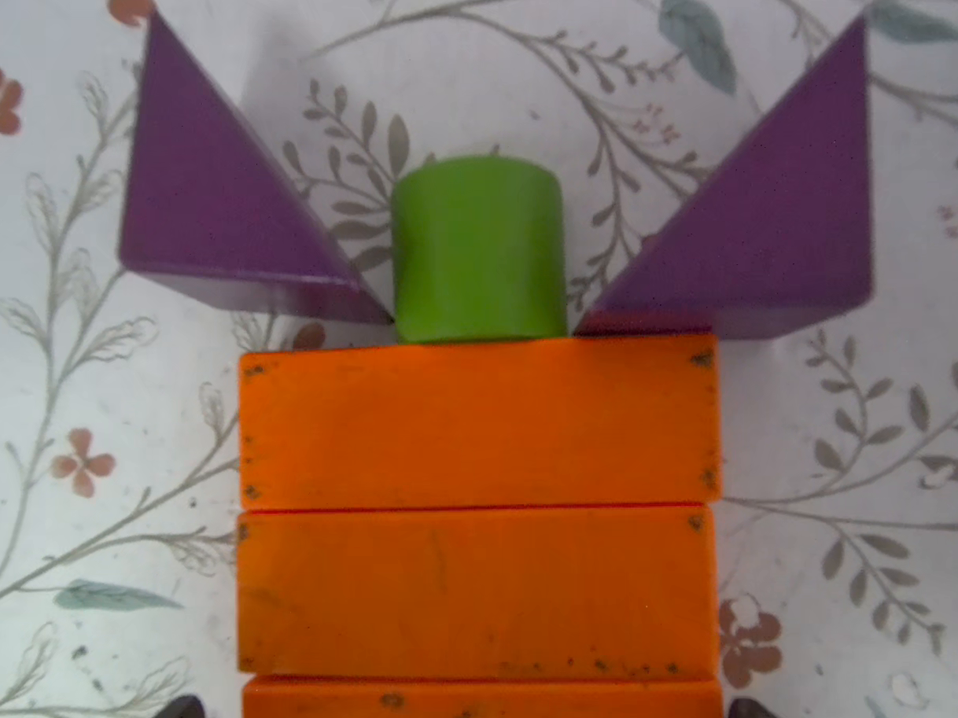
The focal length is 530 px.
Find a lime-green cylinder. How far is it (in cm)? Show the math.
Position in the image: (478, 252)
Opposite edges: (392, 253), (563, 244)
Span in the image = √((563 − 392)² + (253 − 244)²) = 171 px
Actual span ≈ 3.3 cm
Depth = focal length × actual span / span in the image = 530 × 3.3 / 171 = 10.2 cm
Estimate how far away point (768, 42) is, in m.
0.11
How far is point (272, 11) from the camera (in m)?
0.12
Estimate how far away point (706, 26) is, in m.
0.11
